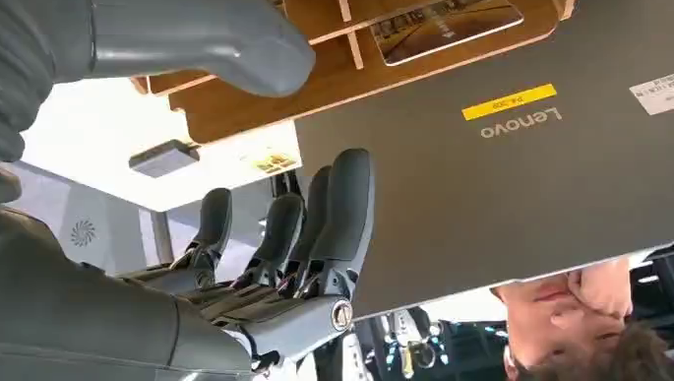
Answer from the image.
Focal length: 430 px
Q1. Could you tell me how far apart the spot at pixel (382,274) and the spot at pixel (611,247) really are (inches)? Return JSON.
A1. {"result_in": 5.8}

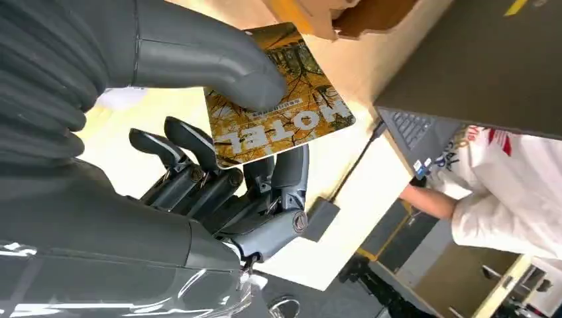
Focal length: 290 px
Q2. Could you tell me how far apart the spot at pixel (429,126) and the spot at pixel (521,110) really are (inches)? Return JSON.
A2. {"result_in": 9.8}

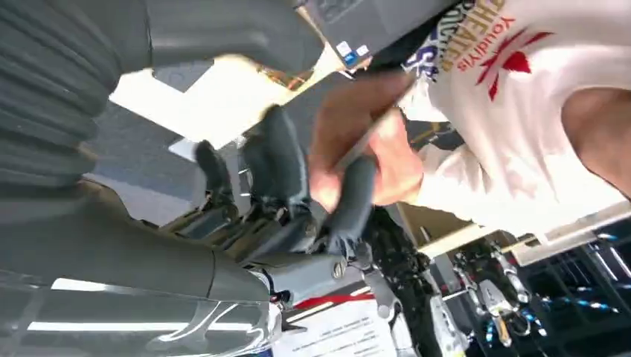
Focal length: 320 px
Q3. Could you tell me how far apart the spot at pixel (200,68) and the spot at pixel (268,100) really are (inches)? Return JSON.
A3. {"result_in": 4.9}

